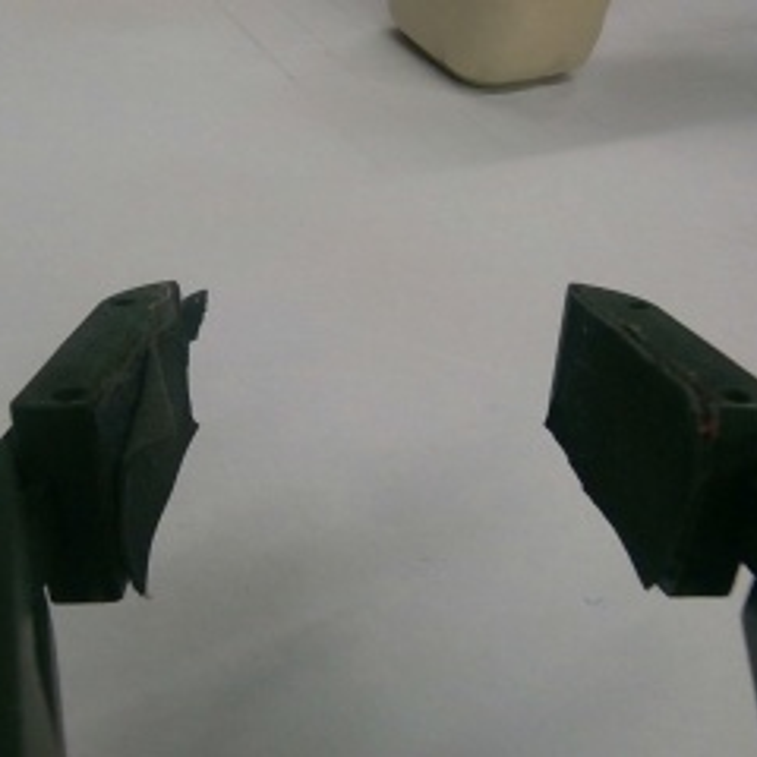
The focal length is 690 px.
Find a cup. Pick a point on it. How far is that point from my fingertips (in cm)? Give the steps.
Where the fingertips would meet: at (368, 349), depth ≈ 10.8 cm
Cup: at (496, 36), depth ≈ 28.5 cm
Ahead = object depth - fingertip depth = 28.5 - 10.8 = 17.7 cm
Right of the fingertips ≈ 6.2 cm
Down from the fingertips ≈ -13.9 cm
Distance = sqrt(ahead^2 + right^2 + down^2) = sqrt(17.7^2 + 6.2^2 + (-13.9)^2) = 23.3 cm
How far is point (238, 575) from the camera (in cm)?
14.1
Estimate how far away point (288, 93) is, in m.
0.279
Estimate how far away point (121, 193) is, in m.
0.219
